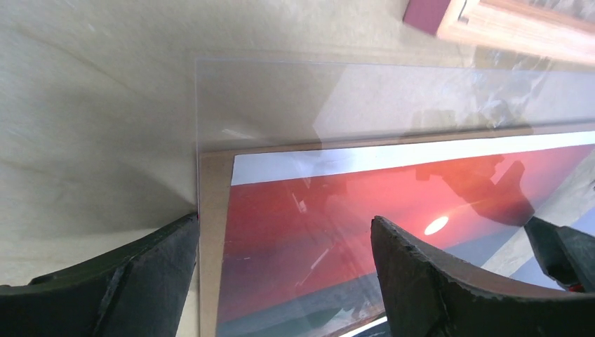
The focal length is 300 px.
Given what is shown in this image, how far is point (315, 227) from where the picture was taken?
0.194 metres

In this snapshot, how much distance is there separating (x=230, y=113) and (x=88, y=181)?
5.9 cm

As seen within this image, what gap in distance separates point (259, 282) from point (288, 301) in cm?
4.7

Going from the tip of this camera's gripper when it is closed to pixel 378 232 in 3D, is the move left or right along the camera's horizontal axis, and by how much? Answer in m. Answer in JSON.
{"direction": "right", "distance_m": 0.042}

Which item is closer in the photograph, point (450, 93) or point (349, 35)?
point (349, 35)

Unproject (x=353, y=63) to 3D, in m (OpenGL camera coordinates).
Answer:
(0.023, 0.047, -0.132)

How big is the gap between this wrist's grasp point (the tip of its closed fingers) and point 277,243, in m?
0.043

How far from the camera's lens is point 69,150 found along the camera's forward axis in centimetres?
10.3

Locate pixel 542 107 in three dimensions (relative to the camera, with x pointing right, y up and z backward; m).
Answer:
(0.187, 0.050, -0.231)

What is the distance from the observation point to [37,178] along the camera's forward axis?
104mm

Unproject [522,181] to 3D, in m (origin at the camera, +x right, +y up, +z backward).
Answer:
(0.227, -0.011, -0.307)

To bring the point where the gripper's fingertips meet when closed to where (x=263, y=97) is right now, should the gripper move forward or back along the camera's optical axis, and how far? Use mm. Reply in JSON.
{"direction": "back", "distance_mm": 25}

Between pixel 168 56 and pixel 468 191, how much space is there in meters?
0.257

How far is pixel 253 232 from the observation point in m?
0.170

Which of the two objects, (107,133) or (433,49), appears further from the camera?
(433,49)

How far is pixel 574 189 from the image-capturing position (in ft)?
1.371

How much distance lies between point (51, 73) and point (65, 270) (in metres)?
0.057

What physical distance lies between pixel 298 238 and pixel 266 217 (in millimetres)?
36

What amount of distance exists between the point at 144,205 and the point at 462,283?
0.398ft

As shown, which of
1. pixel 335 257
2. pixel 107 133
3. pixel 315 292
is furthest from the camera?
pixel 315 292

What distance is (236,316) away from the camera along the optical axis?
0.220m

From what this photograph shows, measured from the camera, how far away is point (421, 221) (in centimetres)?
25.8

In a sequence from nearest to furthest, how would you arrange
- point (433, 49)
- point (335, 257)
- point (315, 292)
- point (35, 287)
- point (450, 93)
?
point (35, 287), point (433, 49), point (450, 93), point (335, 257), point (315, 292)

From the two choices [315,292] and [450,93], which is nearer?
[450,93]

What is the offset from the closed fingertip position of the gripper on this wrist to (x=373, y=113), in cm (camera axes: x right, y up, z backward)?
(4.5, 5.4, -0.8)

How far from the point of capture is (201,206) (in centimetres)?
14.2

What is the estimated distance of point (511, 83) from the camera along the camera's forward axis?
0.638 ft
